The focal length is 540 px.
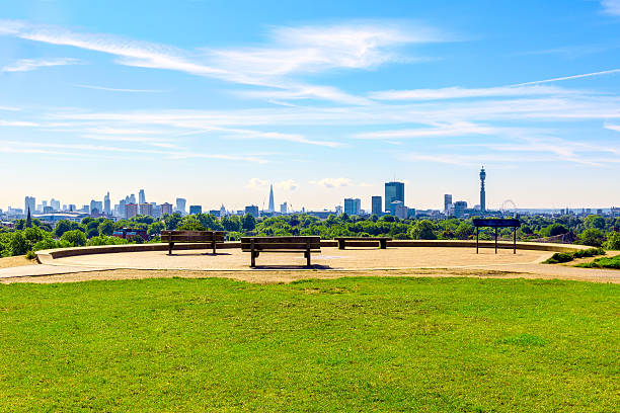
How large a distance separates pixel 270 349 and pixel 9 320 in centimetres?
460

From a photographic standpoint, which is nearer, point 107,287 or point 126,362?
point 126,362

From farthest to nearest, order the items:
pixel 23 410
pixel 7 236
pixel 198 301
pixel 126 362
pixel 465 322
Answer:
pixel 7 236
pixel 198 301
pixel 465 322
pixel 126 362
pixel 23 410

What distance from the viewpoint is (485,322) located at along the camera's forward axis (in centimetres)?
859

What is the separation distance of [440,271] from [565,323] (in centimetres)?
718

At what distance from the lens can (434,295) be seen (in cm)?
1109

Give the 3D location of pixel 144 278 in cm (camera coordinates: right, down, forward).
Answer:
(-420, 184, 1366)

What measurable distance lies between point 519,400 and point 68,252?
752 inches

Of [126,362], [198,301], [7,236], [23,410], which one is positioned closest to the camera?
[23,410]

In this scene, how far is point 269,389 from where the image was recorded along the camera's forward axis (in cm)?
570

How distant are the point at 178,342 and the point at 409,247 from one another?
69.4 feet

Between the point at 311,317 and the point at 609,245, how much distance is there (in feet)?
191

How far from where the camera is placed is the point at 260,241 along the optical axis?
17.0m

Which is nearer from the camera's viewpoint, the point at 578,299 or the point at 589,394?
the point at 589,394

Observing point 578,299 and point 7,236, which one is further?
point 7,236

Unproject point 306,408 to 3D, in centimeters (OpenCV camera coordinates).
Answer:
(-3, 195, 520)

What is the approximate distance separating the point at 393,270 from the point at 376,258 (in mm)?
4618

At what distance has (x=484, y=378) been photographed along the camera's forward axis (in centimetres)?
600

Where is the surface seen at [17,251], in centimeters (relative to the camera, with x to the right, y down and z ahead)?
(-3331, 514, 6134)

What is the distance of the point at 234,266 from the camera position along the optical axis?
17.0 m

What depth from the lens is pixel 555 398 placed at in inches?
213

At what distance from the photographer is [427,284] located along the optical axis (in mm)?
12734

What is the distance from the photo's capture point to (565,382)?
586 cm
